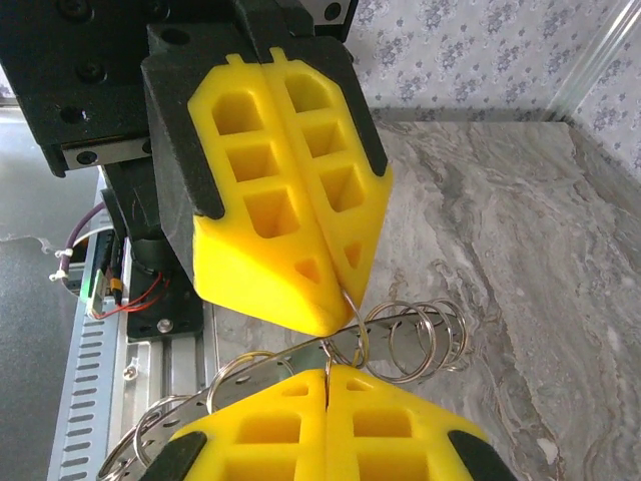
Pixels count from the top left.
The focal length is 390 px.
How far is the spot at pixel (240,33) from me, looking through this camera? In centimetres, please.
The spot at pixel (240,33) sits about 9.5 cm away.
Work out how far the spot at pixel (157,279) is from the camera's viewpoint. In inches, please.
Looks like 15.7 in.
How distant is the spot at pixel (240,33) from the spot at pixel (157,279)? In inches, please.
My estimate is 13.7 in.
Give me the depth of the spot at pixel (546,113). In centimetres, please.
83.4 cm or so.
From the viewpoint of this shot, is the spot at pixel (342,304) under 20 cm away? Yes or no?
yes
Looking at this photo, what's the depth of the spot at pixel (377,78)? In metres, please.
It's roughly 0.678 m from the lens.
